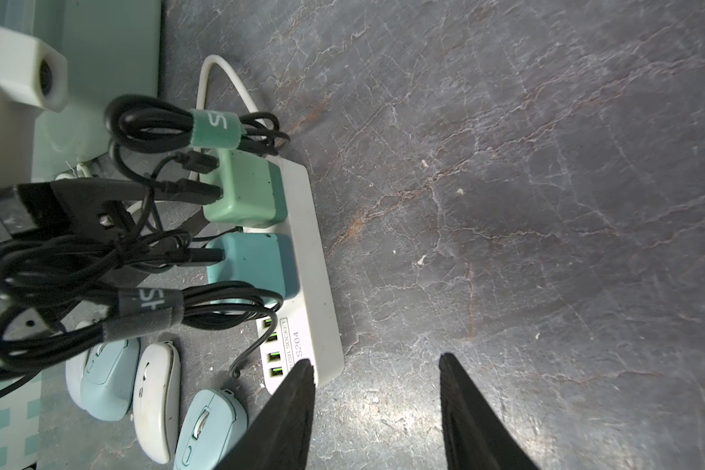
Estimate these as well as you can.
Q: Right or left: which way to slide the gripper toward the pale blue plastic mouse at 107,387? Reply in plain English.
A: Measured against the claw, the pale blue plastic mouse at 107,387 lies left.
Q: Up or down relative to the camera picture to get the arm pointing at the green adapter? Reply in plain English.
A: In the wrist camera frame, the gripper points at the green adapter by going up.
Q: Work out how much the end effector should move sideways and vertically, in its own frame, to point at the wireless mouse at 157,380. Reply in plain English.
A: The alignment correction needed for the wireless mouse at 157,380 in the end effector's frame is 22.1 centimetres left and 16.0 centimetres down.
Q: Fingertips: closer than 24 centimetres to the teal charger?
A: Yes
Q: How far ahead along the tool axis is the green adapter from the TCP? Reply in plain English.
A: Only counting the approach direction, the green adapter is forward of the fingertip plane by 8.4 centimetres.
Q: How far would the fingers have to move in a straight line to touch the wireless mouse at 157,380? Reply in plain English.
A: The Euclidean distance from the gripper fingertips to the wireless mouse at 157,380 is 29.6 centimetres.
